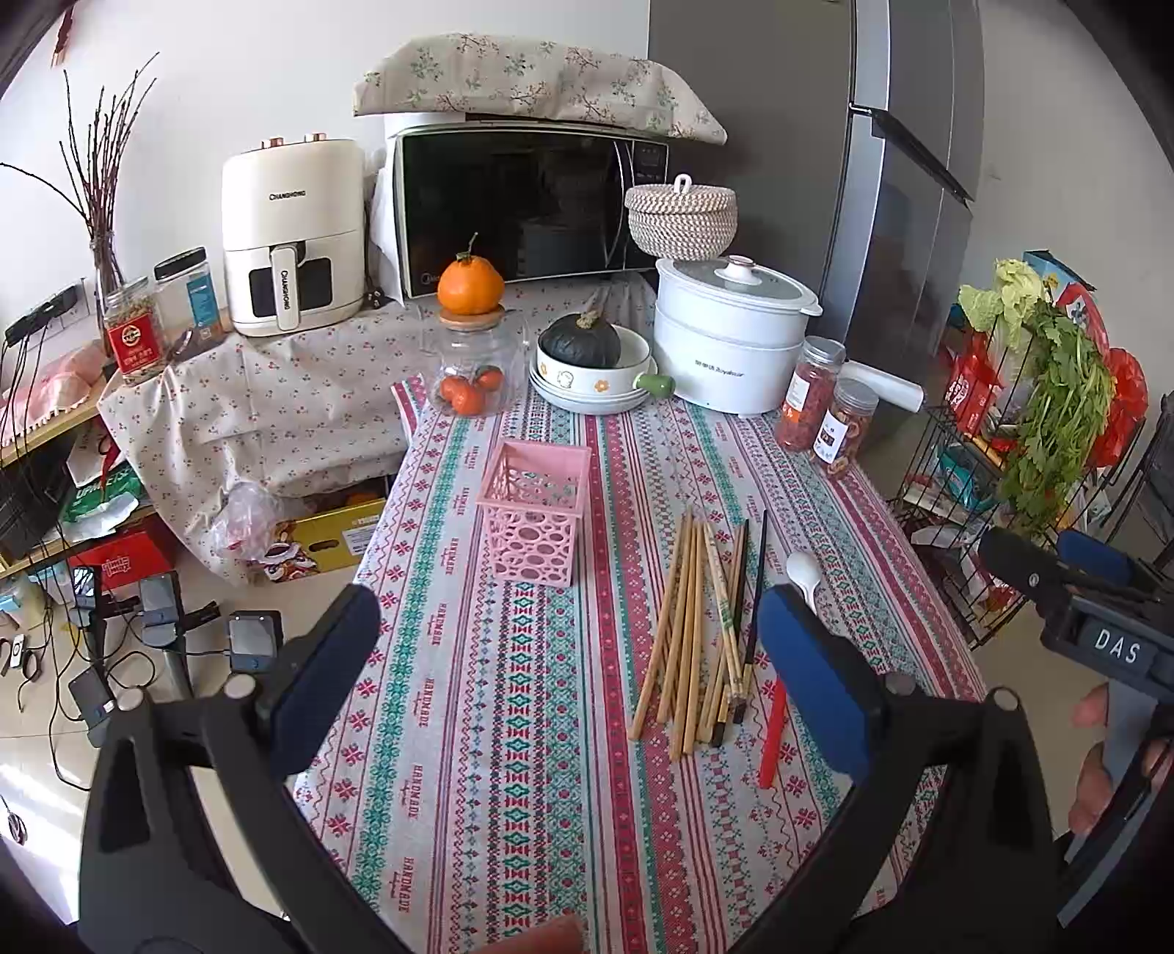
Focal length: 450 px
length estimate for the empty pink lattice basket at x=534, y=511:
0.117 m.
the empty pink lattice basket at x=534, y=511_width:
0.073 m.
line length the empty pink lattice basket at x=534, y=511 to the red spoon at x=771, y=734:
0.243 m.
